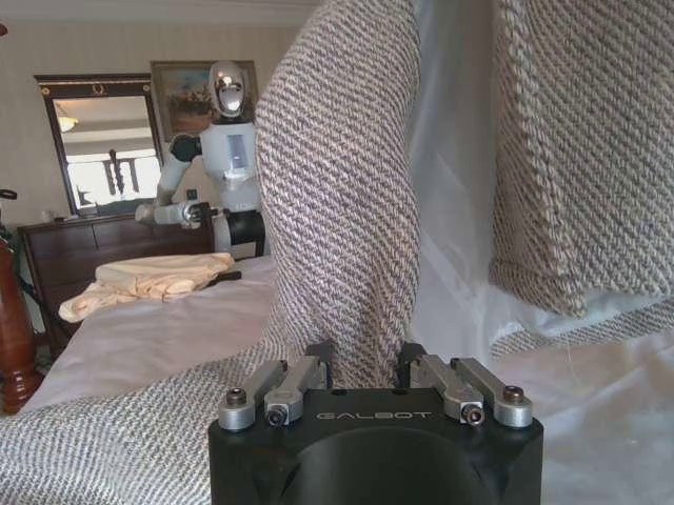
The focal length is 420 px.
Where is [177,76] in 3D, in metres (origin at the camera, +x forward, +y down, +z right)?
(3.272, -1.451, -1.285)

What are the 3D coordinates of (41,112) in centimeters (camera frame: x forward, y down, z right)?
(293.2, -104.8, -212.4)

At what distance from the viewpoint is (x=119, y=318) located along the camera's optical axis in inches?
38.55

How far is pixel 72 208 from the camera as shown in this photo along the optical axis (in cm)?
304.9

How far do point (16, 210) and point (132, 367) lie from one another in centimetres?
307.4

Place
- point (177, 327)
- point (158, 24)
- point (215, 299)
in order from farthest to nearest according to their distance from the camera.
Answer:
point (158, 24) > point (215, 299) > point (177, 327)

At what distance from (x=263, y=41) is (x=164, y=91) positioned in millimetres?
947

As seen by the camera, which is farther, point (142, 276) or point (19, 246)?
point (19, 246)

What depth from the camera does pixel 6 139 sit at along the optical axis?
2.87 metres

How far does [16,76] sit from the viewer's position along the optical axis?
2.86 m

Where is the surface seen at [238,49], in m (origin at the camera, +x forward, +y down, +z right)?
(3.444, -1.746, -0.841)

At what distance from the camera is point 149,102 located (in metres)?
3.18

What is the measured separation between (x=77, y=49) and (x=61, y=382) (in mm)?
3276

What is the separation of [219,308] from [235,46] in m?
3.17

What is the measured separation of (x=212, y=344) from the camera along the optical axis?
0.70 meters

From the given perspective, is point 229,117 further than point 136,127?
No

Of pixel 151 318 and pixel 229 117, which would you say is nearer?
pixel 151 318

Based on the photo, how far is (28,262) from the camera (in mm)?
2642

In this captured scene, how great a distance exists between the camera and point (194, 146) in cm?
175.1

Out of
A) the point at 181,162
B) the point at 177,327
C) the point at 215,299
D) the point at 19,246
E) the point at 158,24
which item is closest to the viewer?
the point at 177,327

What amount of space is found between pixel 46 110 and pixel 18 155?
371mm

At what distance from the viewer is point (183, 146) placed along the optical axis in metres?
1.73

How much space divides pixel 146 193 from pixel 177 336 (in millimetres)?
2828
